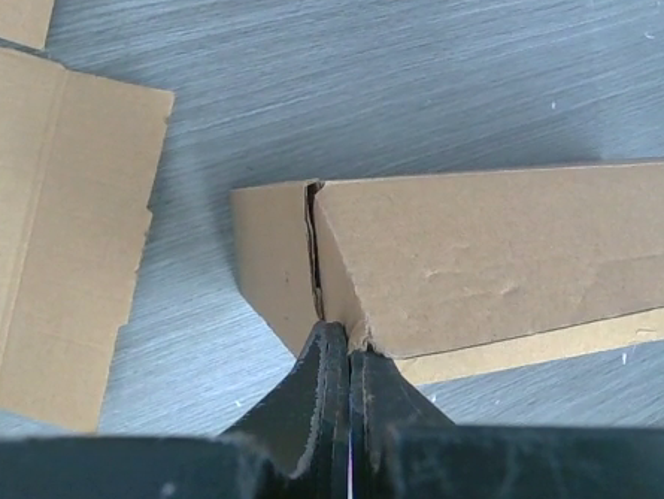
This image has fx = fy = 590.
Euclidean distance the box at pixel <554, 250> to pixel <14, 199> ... 26 cm
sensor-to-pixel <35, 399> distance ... 30 cm
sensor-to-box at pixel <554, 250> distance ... 17 cm
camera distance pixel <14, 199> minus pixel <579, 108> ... -9 cm
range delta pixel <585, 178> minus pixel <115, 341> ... -10 cm
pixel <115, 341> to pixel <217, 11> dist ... 18 cm
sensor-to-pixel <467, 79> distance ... 37 cm
